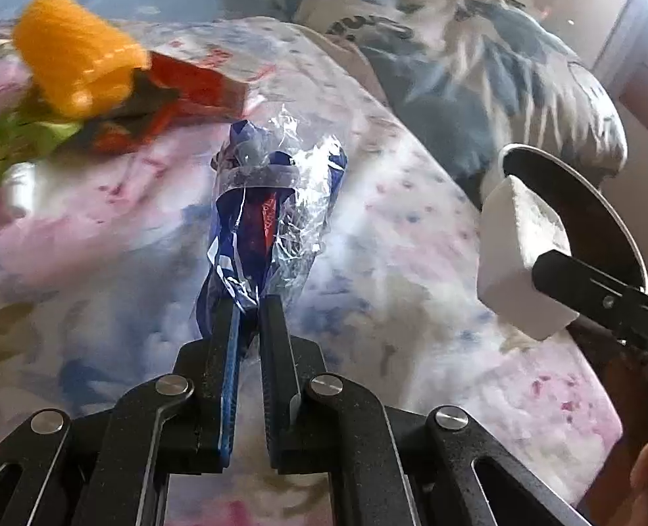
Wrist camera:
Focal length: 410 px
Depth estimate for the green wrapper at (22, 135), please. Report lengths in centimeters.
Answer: Roughly 16.9 centimeters.
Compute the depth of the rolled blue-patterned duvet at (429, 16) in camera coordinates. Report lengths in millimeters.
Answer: Roughly 500 millimeters.
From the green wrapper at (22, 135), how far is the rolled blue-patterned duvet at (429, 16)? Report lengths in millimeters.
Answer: Roughly 546 millimeters.
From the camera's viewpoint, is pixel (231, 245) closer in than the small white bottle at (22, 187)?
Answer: Yes.
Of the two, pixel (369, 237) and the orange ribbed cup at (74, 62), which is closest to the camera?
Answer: The orange ribbed cup at (74, 62).
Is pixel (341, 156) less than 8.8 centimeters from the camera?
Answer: No.
